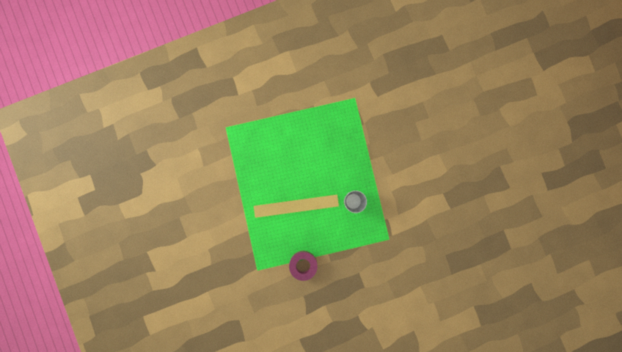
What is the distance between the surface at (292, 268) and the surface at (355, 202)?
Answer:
0.20m
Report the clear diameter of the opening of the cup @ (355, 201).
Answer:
0.05m
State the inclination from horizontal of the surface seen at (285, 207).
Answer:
0°
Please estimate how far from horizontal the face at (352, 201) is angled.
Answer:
0°
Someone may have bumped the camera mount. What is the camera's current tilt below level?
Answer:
87°
